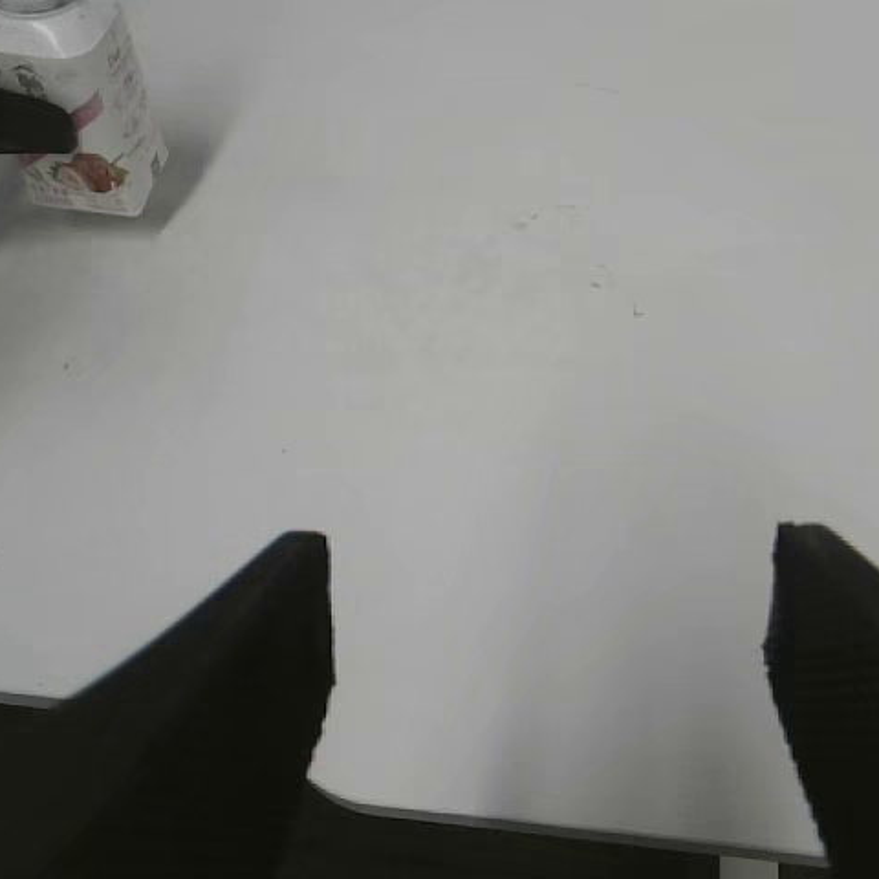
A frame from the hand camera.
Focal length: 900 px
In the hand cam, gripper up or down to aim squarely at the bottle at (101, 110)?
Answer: The answer is up.
